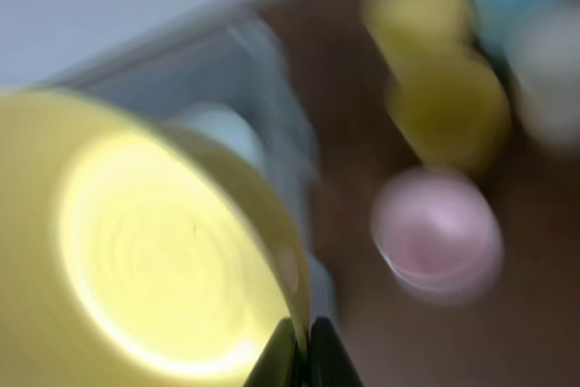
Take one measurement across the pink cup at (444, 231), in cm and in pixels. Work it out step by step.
True size ≈ 7.8 cm
Opposite edges: (391, 267), (487, 203)
Size in the image = √((487 - 391)² + (267 - 203)²) = 115 px
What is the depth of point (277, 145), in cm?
44.3
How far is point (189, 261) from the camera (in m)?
0.132
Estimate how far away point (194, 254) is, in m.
0.132
